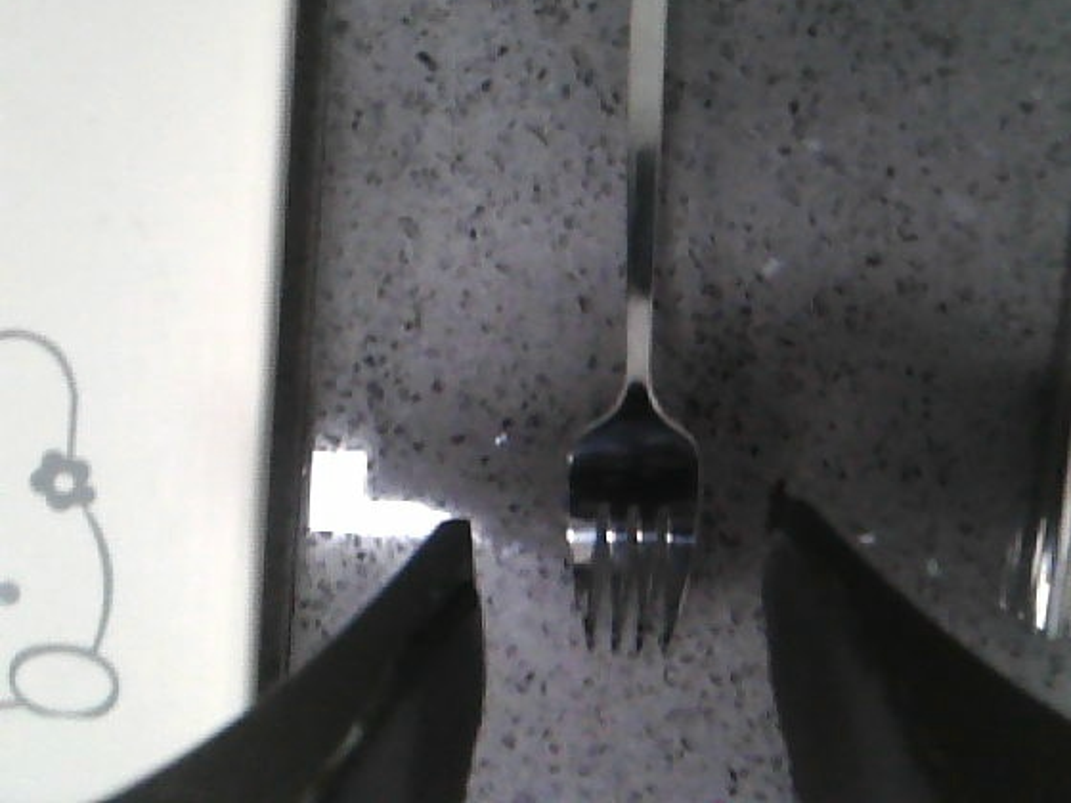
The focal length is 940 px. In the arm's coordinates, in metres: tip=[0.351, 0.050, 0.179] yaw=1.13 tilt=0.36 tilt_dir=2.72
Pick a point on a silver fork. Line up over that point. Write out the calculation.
Silver fork: at (632, 534)
Going straight down, the gripper lands at: (630, 499)
Error right in the image: about 0.000 m
Error up in the image: about -0.008 m
Image right, in the arm's axes = (cos(yaw), sin(yaw)) = (cos(1.13), sin(1.13)) = (0.427, 0.904)
Image up, in the arm's axes = (-sin(yaw), cos(yaw)) = (-0.904, 0.427)
Move = error right * image right + error up * image up = 0.000 * (0.427, 0.904) + (-0.008) * (-0.904, 0.427) = (0.007, -0.003) m
Goal = tip + move = (0.351, 0.050) + (0.007, -0.003) = (0.358, 0.047) m
Length of the move = sqrt(0.007^2 + (-0.003)^2) = 0.008 m
Lined up already (within 0.02 m)? 0.008 < 0.02, so yes
